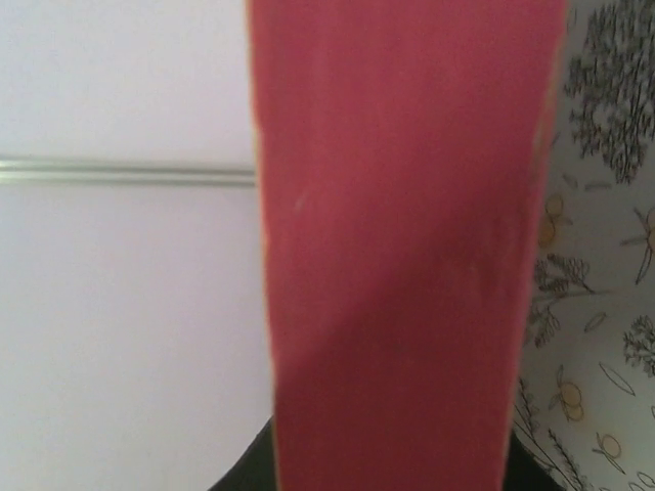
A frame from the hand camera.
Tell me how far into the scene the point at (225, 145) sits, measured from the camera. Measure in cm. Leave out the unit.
68.3

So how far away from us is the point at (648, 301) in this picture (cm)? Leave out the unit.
12.4

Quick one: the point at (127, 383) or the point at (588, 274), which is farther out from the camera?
point at (127, 383)

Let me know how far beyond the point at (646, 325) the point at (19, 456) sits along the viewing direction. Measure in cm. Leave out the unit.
43.3

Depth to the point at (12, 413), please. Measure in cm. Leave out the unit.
57.0

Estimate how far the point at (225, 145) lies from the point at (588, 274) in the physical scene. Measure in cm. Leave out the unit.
61.4

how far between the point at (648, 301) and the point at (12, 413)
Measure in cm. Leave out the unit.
69.1

